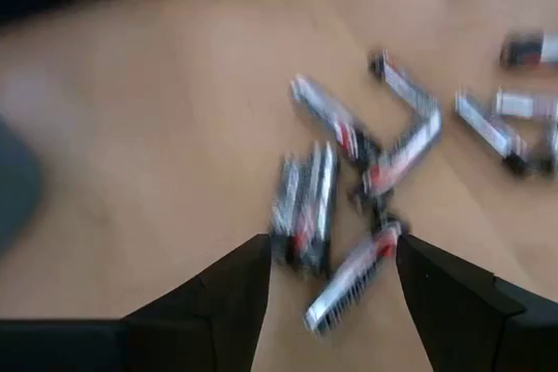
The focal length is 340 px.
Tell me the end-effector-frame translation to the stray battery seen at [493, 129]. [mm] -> It's 62 mm to the right, 32 mm up and 37 mm forward in the gripper's frame.
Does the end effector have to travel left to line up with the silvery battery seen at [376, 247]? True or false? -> False
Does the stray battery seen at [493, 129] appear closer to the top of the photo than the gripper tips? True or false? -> True.
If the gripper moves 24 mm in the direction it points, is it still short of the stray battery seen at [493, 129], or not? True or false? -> True
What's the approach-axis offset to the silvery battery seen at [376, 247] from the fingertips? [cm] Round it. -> Around 1 cm forward.
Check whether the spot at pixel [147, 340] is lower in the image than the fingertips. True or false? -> True.
